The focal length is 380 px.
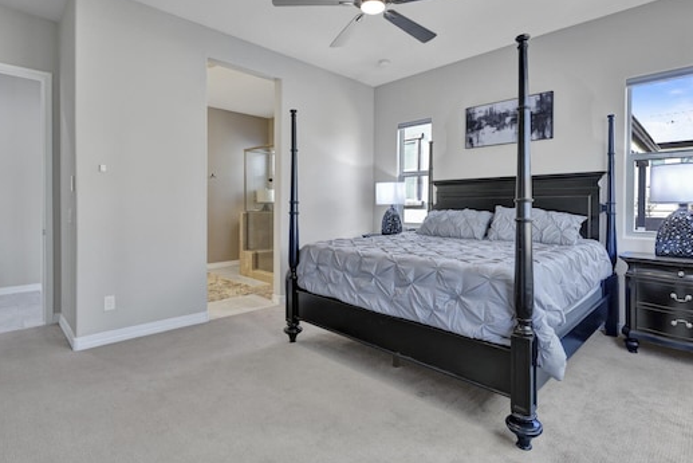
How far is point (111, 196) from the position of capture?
3387 millimetres

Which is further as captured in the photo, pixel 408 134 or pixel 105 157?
pixel 408 134

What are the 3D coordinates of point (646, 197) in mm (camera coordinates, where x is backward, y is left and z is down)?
(-3286, -2765, -309)

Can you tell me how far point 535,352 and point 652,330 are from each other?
5.78 feet

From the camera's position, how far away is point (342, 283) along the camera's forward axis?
2.86 metres

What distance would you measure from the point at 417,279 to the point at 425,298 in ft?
0.42

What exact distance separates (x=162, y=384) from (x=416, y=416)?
1658 millimetres

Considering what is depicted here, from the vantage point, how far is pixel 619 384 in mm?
2419

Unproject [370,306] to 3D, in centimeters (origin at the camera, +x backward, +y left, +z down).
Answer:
(-262, -17, 51)

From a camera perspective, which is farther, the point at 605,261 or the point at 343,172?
the point at 343,172

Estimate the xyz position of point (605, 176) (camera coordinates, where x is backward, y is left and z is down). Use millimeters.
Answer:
(-3432, -2476, -526)

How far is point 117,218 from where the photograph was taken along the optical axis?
3.42m

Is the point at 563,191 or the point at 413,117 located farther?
the point at 413,117

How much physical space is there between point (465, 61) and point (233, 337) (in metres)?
4.04

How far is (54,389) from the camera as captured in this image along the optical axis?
2.57m

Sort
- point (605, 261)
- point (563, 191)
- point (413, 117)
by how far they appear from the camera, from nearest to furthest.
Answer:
point (605, 261), point (563, 191), point (413, 117)

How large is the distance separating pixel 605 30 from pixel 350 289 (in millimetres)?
3423

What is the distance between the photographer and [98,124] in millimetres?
3288

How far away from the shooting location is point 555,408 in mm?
2158

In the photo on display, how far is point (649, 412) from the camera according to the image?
2.08 meters

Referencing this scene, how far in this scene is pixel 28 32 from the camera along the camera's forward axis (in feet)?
12.1

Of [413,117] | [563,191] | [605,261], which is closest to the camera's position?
[605,261]

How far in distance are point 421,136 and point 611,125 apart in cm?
237
